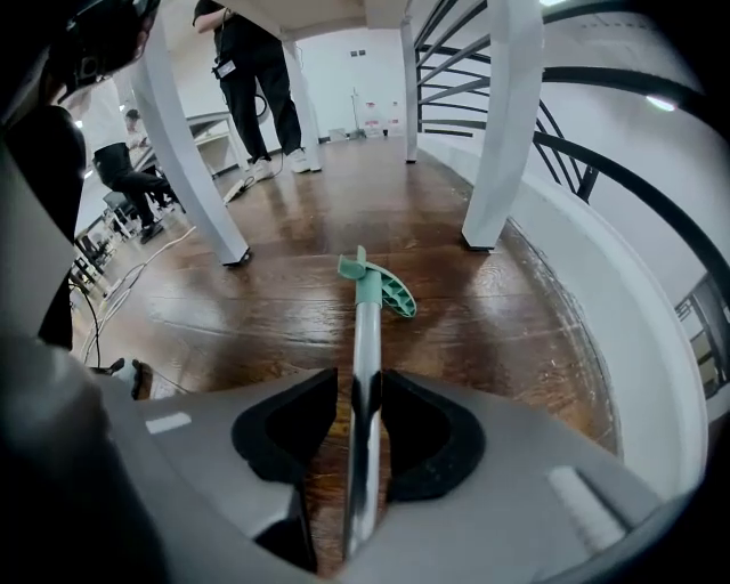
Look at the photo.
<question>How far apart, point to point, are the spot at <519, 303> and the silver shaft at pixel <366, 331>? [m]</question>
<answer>They're about 0.231 m apart.</answer>
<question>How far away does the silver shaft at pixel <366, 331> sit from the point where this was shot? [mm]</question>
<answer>It's roughly 107 mm from the lens.</answer>
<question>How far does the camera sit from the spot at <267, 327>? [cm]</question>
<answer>Approximately 20.5 cm.</answer>
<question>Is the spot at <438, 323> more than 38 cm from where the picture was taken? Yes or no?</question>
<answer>No.</answer>
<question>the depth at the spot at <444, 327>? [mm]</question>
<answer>186 mm, roughly.</answer>
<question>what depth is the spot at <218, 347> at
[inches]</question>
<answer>Roughly 7.4 in.</answer>
